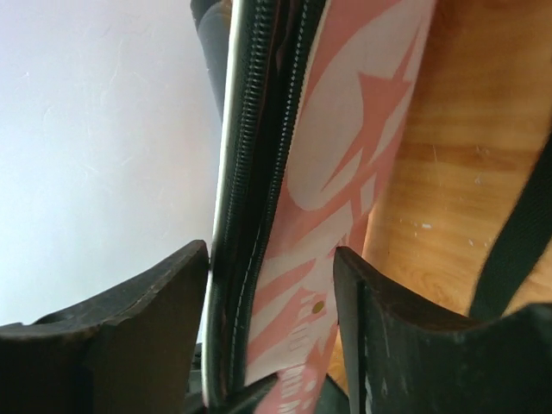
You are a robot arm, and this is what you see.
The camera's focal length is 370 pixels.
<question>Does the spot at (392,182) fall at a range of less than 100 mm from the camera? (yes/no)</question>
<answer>no</answer>
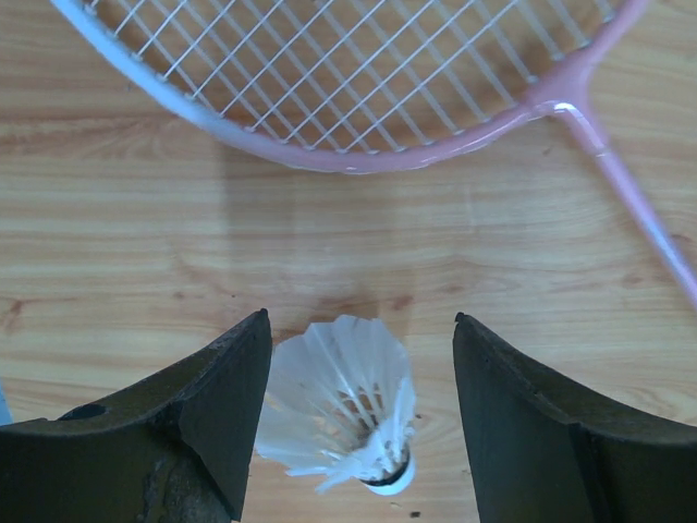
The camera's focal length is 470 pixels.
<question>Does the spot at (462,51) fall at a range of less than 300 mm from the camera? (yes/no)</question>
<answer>yes</answer>
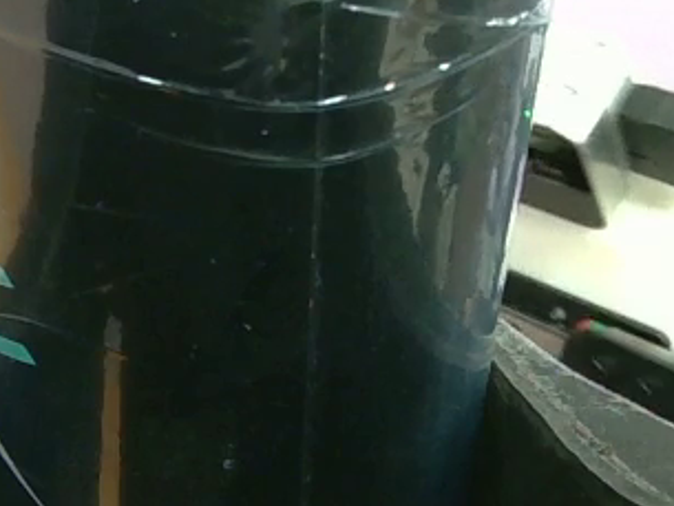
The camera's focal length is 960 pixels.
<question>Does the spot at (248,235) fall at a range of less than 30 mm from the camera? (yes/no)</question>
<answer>no</answer>
